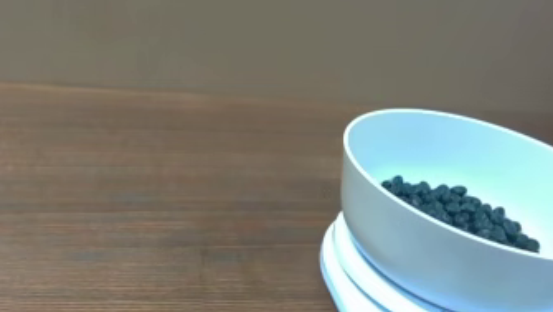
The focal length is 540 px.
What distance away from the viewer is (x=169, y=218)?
405mm

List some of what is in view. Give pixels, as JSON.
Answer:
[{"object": "bowl", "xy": [491, 228]}]

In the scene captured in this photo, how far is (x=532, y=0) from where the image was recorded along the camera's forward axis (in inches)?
26.88

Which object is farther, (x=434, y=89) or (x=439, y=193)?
(x=434, y=89)

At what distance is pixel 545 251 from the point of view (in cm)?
38.5

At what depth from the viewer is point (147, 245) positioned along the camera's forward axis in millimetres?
372

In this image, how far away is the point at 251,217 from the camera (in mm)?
431

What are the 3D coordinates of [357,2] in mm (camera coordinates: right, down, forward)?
(88, -173, 626)

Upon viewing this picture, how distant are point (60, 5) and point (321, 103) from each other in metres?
0.320

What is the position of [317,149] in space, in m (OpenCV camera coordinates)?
(0.039, -0.007, 0.556)

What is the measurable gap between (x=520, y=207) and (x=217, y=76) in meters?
0.349

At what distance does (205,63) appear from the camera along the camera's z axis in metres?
0.614

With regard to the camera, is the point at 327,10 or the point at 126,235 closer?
the point at 126,235

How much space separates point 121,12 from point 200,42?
0.309 ft

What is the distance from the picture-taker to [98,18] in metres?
0.555

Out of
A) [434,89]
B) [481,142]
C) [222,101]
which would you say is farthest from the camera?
[434,89]

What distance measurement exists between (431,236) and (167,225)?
195mm

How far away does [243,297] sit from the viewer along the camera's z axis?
13.80 inches
